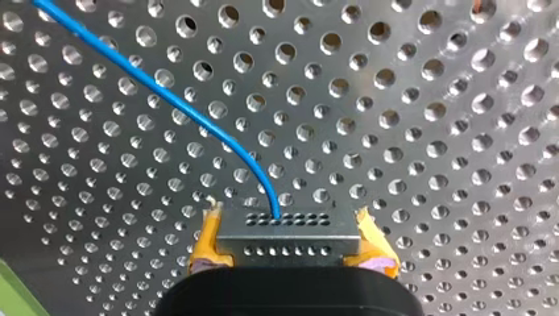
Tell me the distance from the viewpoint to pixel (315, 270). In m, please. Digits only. 0.090
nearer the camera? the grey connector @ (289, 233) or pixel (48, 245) grey connector @ (289, 233)
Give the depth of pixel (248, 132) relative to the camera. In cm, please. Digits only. 20.2
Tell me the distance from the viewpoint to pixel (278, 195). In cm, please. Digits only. 22.2
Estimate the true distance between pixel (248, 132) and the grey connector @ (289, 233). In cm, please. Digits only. 9.1
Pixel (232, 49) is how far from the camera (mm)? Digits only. 178
